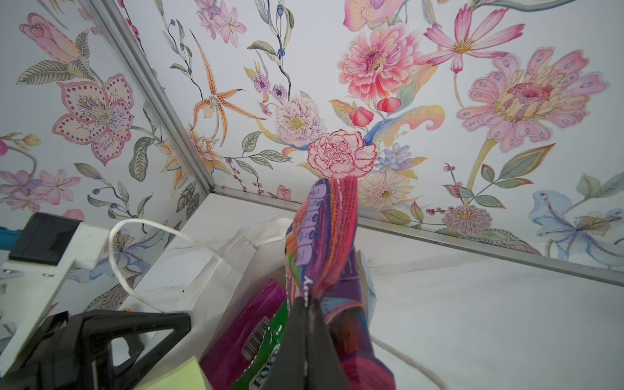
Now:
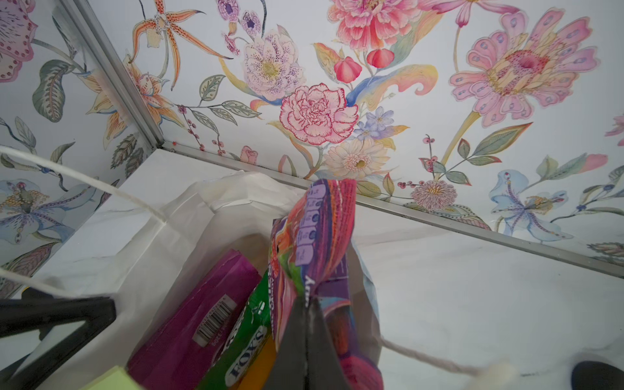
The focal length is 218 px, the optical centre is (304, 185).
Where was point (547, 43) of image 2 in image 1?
[545, 75]
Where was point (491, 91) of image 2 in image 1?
[501, 120]
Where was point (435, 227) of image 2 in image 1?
[471, 253]
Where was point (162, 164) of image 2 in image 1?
[214, 206]
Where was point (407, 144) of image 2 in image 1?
[428, 173]
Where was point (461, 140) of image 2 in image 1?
[483, 166]
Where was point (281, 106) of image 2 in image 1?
[308, 151]
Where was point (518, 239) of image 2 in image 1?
[577, 264]
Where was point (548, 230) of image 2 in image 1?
[615, 253]
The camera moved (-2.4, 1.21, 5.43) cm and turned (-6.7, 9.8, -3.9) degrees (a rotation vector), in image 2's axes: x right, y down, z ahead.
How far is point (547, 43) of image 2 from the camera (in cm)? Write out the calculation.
Same point in image 1: (545, 75)
Lens distortion: small, but non-square pixels can throw off triangulation
Estimated depth ~ 27.3 cm
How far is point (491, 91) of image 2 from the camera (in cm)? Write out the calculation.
Same point in image 1: (501, 120)
Lens distortion: small, but non-square pixels can throw off triangulation
Estimated depth ~ 32.7 cm
